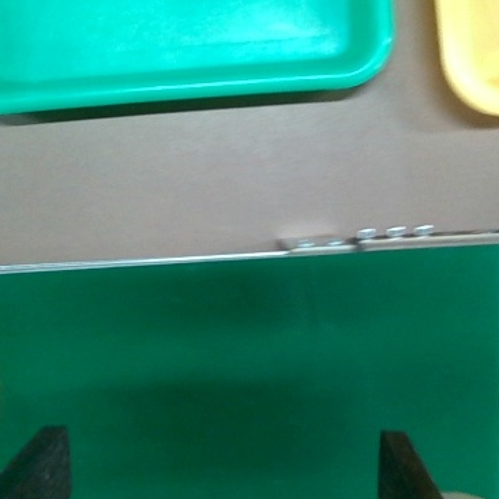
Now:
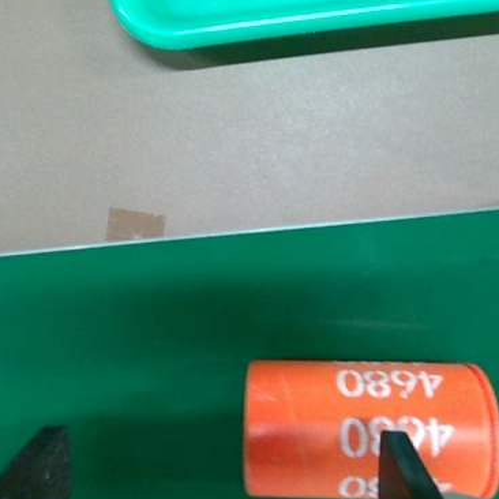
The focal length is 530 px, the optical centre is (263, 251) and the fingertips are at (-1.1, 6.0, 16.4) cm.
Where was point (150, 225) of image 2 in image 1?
out of view
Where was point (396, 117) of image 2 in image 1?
[187, 170]
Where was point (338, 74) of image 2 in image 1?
[140, 133]
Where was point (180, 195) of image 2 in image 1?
[11, 227]
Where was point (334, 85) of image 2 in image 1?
[137, 142]
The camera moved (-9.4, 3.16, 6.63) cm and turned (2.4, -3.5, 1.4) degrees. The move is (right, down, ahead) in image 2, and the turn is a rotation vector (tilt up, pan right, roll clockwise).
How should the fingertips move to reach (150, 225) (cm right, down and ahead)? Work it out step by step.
Same point in image 1: out of view, so can't triangulate
Depth ≈ 27.1 cm
Right of the camera = (x − centre x) × depth ÷ focal length = (150 − 263) × 27.1 ÷ 530 = -5.8 cm
Down from the camera = (y − centre y) × depth ÷ focal length = (225 − 251) × 27.1 ÷ 530 = -1.3 cm
From the fingertips = (right, down, depth) − fingertips = (-5.8, -1.3, 27.1) − (-1.1, 6.0, 16.4) = (-4.7, -7.3, 10.7) cm
Between the fingers? no
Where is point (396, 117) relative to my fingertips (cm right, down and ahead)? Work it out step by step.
Same point in image 1: (187, 170)
Lens distortion: small
Corrected for the turn = (187, 170) rotated by (-2.4, 3.5, -1.4) degrees = (218, 195)
Parallax in x = 218 − 396 = -178 px
Pixels from centre = 218 − 263 = -45 px
Depth = (focal length × move right − pixels from centre × move ahead) ÷ parallax = (530 × (-9.4) − (-45) × 6.63) ÷ (-178) = (-4982 − (-298.35)) ÷ (-178) = -4683.65 ÷ (-178) = 26.3 cm
Right of the camera = (x − centre x) × depth ÷ focal length = (396 − 263) × 26.3 ÷ 530 = 6.6 cm
Down from the camera = (y − centre y) × depth ÷ focal length = (117 − 251) × 26.3 ÷ 530 = -6.6 cm
From the fingertips = (right, down, depth) − fingertips = (6.6, -6.6, 26.3) − (-1.1, 6.0, 16.4) = (7.7, -12.6, 9.9) cm
Between the fingers? no
